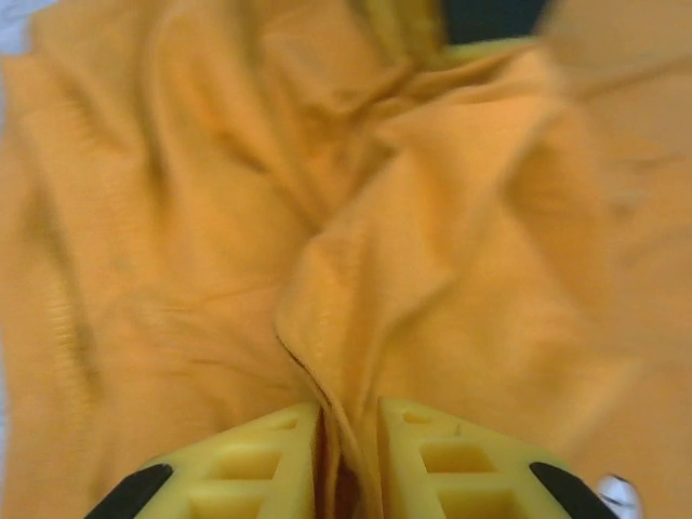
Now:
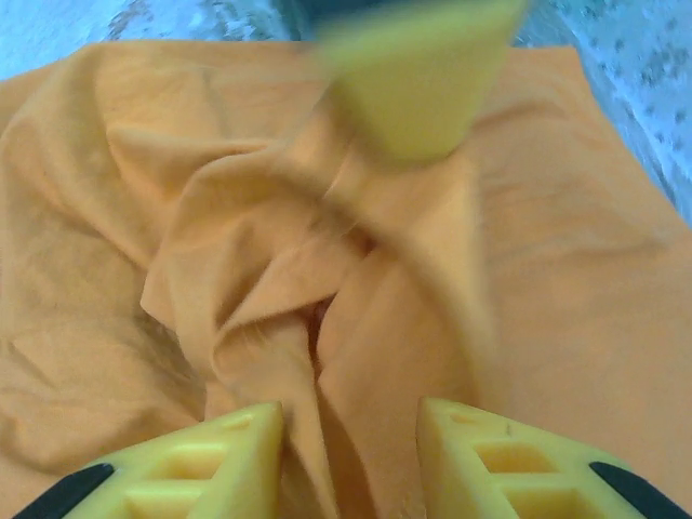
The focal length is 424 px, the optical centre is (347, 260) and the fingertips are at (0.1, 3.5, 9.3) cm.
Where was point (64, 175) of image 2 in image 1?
[231, 93]
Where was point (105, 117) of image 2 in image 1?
[261, 16]
